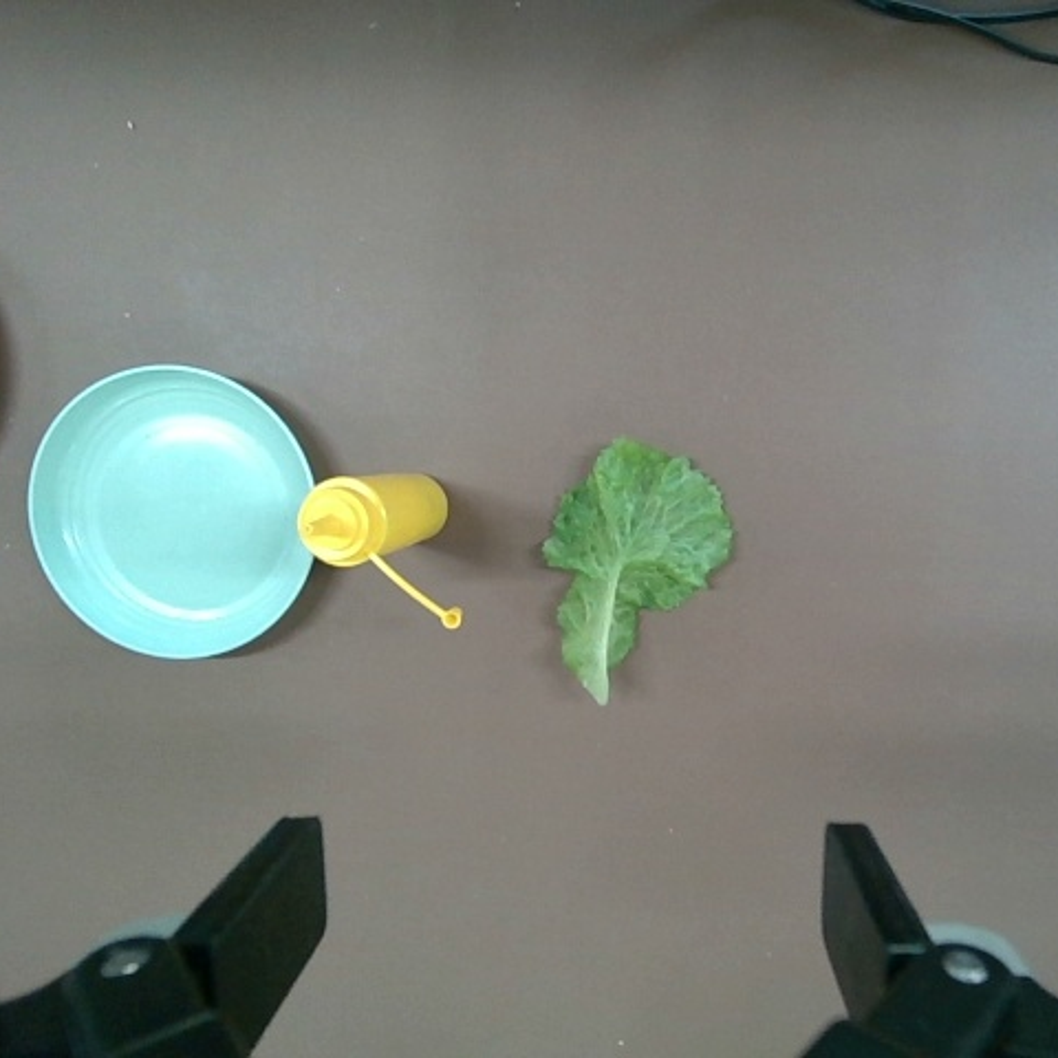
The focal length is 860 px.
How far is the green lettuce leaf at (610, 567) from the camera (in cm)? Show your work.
Physical size ~ 14.3 cm
Edge pixels: (559, 628), (697, 467)
Size in pixels = sqrt((697 - 559)**2 + (628 - 467)**2) = 212 px
Distance = focal length * physical size / size in pixels = 860 * 14.3 / 212 = 58.0 cm
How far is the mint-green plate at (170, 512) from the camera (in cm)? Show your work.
Physical size ~ 19.8 cm
Edge pixels: (170, 366), (170, 657)
Size in pixels = 657 - 366 = 291 px
Distance = focal length * physical size / size in pixels = 860 * 19.8 / 291 = 58.5 cm
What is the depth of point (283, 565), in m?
0.584
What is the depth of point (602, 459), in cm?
56.7
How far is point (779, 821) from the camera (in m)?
0.606
